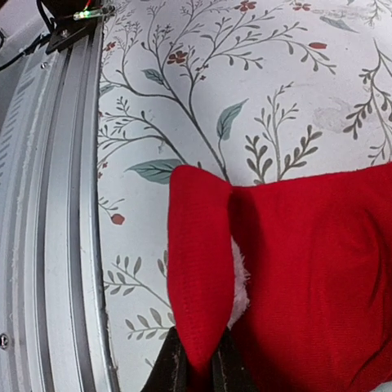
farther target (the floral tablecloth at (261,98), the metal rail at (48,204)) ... The metal rail.
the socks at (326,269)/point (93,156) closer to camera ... The socks at (326,269).
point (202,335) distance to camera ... 0.074 metres.
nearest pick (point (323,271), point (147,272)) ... Point (323,271).
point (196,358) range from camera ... 0.071 metres.
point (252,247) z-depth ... 0.101 metres.
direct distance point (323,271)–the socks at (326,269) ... 0.001 metres.
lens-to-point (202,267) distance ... 0.084 metres.
